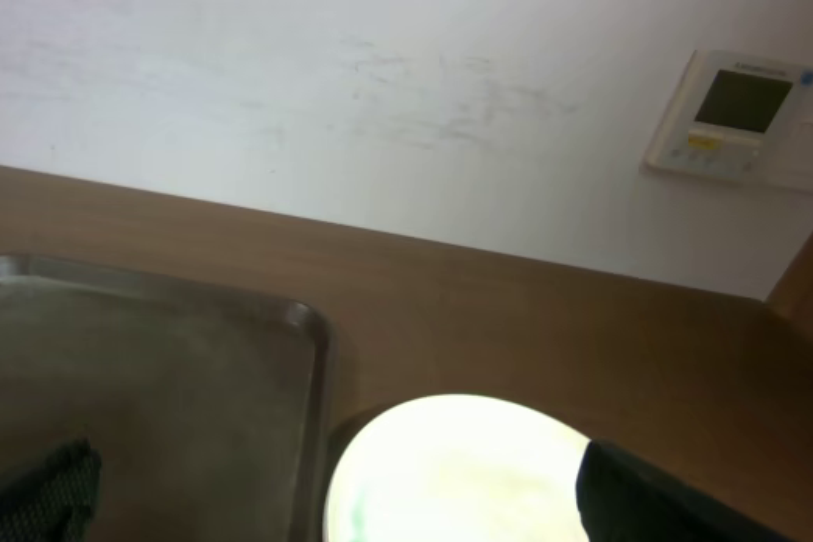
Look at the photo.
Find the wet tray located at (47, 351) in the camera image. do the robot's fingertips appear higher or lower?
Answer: lower
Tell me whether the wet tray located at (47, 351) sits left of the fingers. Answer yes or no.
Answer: yes
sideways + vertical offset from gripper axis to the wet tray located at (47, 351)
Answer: 0.203 meters to the left; 0.121 meters down
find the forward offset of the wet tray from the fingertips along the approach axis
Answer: approx. 0.225 meters
